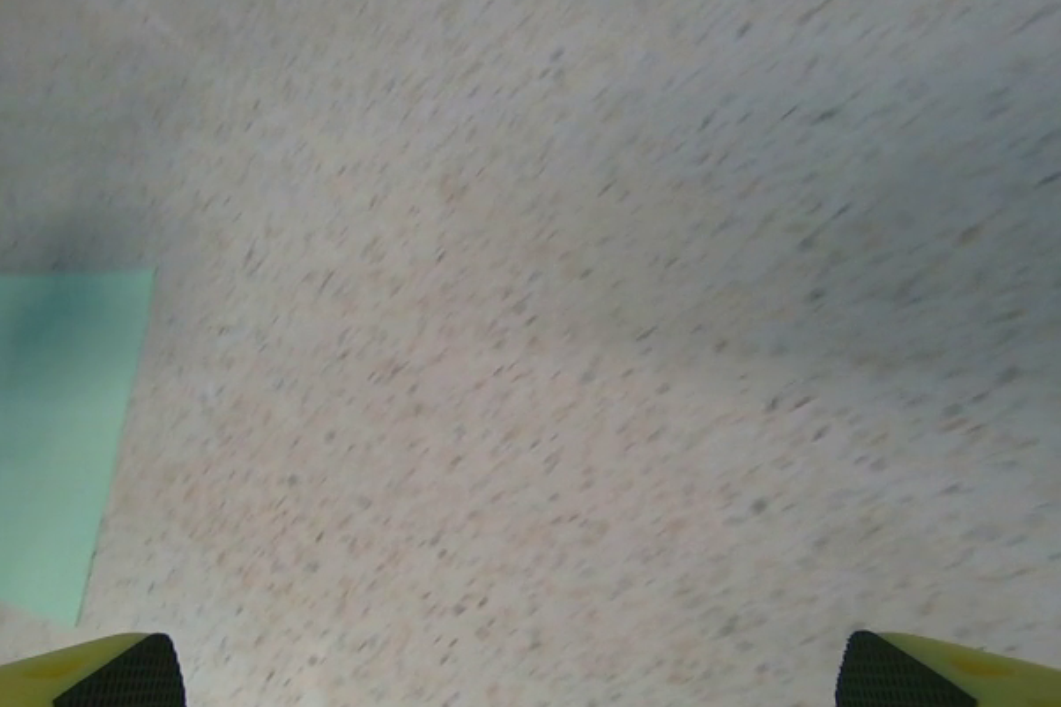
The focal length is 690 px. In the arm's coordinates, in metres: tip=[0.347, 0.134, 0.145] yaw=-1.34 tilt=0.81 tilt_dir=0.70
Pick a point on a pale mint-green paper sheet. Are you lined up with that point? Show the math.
Pale mint-green paper sheet: at (48, 351)
Spot straight below the gripper: (701, 617)
Gap right in the picture ~ -0.362 m
Gap up in the picture ~ 0.146 m
Picture right, in the arm's axes = (cos(yaw), sin(yaw)) = (cos(-1.34), sin(-1.34)) = (0.229, -0.973)
Picture up, in the arm's axes = (-sin(yaw), cos(yaw)) = (0.973, 0.229)
Move = gap right * picture right + gap up * picture up = -0.362 * (0.229, -0.973) + 0.146 * (0.973, 0.229) = (0.059, 0.386) m
New position = tip + move = (0.347, 0.134) + (0.059, 0.386) = (0.406, 0.520) m
Distance to move = sqrt(0.059**2 + 0.386**2) = 0.390 m
Lined up (within 0.02 m)? 0.390 >= 0.02, so no
